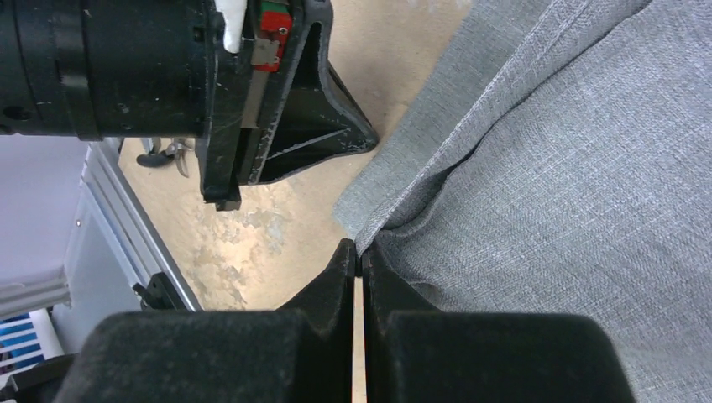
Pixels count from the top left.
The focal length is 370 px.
Input: The point at (x=298, y=203) is how far from the camera? Round it.
Output: 0.27 m
Input: What's the distance to the point at (x=227, y=170) from the camera position? Round it.
Output: 0.14 m
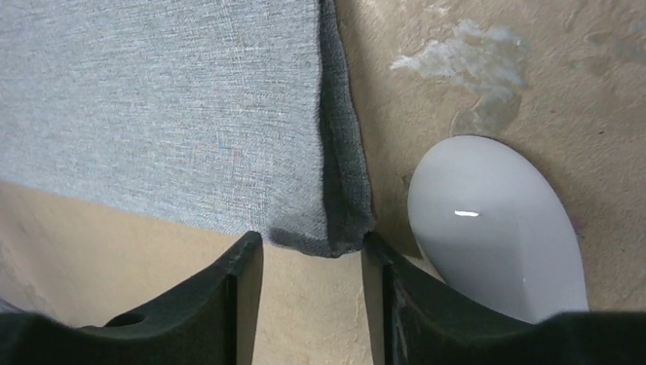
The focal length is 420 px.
Input: The point at (x=188, y=179) is how far from the camera? Round it.
Output: 0.19 m
Input: What's the distance to the point at (x=171, y=317) from the camera position? Round it.
Output: 0.07 m
